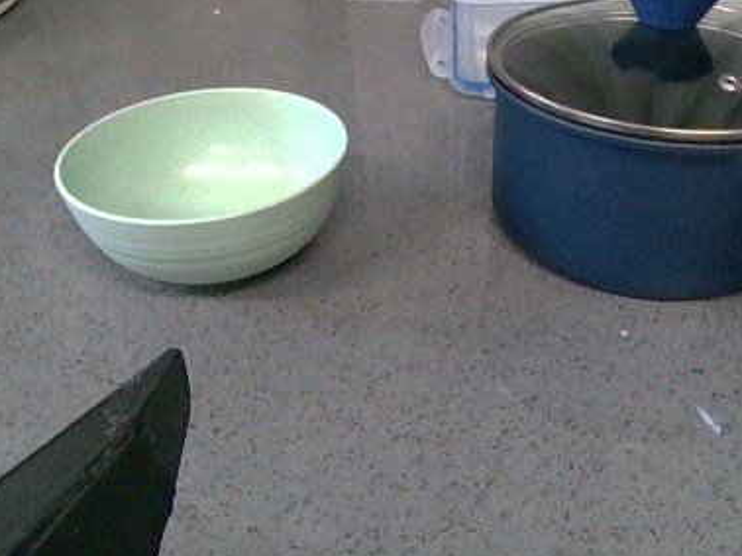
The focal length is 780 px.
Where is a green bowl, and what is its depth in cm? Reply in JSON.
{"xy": [201, 187], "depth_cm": 41.9}
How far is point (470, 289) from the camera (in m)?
0.364
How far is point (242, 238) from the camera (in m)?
0.326
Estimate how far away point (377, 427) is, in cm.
29.3
